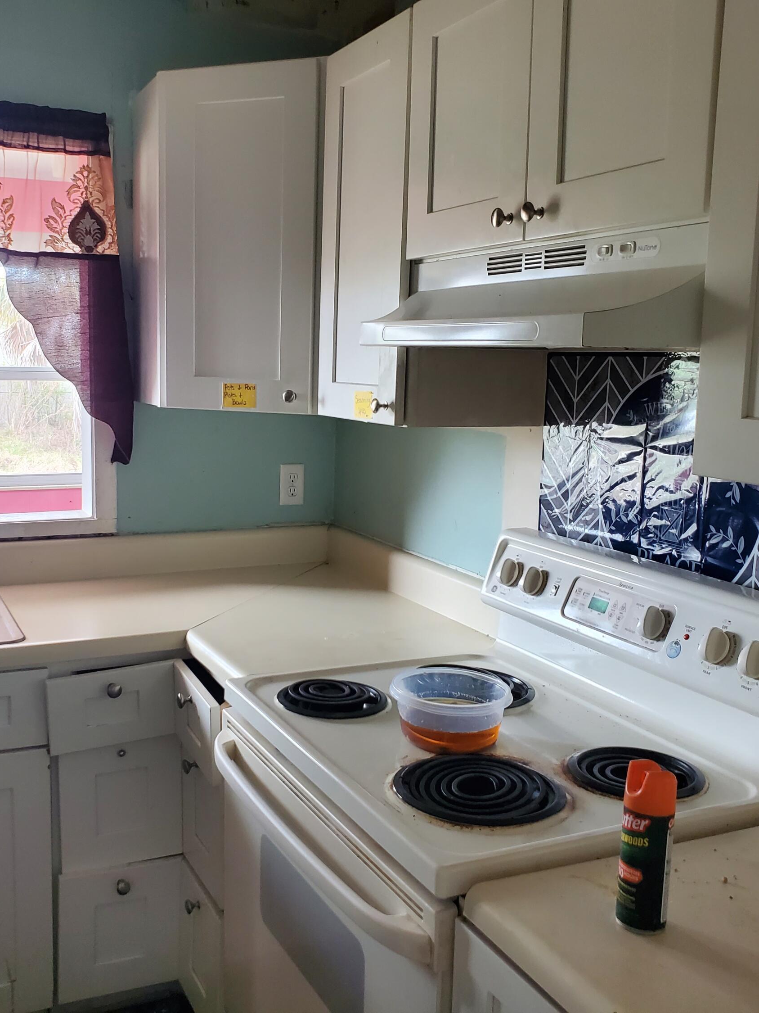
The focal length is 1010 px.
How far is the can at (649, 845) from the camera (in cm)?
110.2
